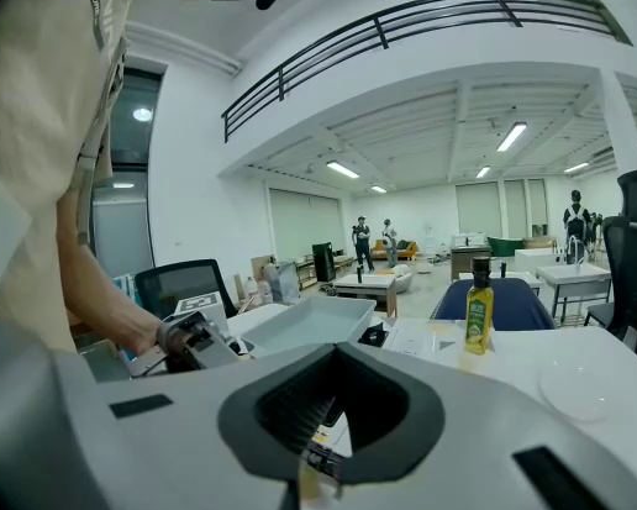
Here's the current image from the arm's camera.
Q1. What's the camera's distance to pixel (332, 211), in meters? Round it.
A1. 6.10

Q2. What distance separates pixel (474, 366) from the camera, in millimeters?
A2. 244

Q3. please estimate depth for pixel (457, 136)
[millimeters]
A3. 2195

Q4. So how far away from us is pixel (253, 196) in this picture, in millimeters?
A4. 3690

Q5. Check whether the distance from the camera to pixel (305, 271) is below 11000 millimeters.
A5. Yes.

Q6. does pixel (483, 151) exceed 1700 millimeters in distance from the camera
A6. Yes.

